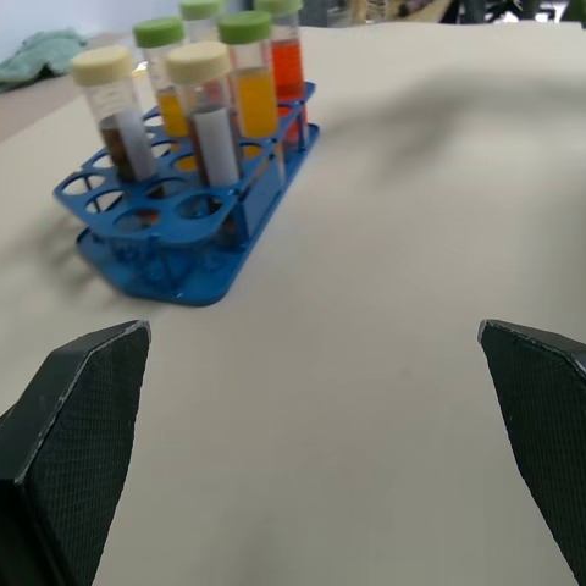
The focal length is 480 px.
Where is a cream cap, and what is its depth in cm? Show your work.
Position in the image: (202, 61)
Opposite edges: (166, 69), (228, 56)
Size in pixels = sqrt((228 - 166)^2 + (69 - 56)^2) = 63 px
Actual size: about 3.3 cm
Depth = focal length * actual size / size in pixels = 480 * 3.3 / 63 = 25.1 cm
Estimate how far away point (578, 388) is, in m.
0.070
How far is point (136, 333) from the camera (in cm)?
9.5
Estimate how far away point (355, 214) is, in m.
0.323
